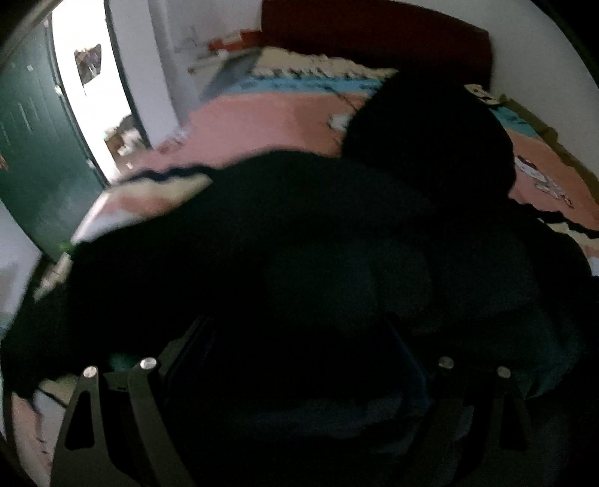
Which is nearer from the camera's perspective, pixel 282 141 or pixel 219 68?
pixel 282 141

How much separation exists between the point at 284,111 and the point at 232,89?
523 mm

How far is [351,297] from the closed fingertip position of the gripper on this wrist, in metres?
0.04

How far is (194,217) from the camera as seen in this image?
6.79 inches

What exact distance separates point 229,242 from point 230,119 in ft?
1.54

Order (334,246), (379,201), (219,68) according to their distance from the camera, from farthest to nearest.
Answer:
(219,68), (379,201), (334,246)

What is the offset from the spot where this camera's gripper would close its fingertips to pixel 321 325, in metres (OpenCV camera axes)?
(0.015, 0.011, 0.006)

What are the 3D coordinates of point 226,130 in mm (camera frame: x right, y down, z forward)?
(-153, -261, 430)

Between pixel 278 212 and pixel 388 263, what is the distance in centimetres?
9.2

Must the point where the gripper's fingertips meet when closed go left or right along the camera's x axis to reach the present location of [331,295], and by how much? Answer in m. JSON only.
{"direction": "right", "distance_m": 0.022}

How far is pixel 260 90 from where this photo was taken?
2.364ft

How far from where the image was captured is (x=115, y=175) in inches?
56.09

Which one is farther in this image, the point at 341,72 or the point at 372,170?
the point at 341,72

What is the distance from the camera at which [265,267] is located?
157 mm

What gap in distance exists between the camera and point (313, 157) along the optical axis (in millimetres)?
215

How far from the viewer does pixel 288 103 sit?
546mm

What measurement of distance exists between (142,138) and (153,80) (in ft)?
1.21

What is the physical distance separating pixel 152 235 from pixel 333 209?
0.487 feet

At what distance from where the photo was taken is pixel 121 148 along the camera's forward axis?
179.8 cm

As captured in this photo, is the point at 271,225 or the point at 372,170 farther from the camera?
the point at 372,170

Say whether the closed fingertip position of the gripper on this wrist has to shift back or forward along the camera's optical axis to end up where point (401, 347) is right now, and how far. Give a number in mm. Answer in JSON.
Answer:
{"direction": "back", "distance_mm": 44}

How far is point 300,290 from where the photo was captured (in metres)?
0.15

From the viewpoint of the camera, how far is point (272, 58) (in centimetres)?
93.7

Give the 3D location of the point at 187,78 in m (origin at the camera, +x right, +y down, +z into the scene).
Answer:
(-0.562, -0.887, 0.828)

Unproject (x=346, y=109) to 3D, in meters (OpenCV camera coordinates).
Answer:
(0.125, -0.362, 0.498)

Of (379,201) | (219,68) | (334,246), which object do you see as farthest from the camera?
(219,68)

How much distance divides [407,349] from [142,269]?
0.570 feet
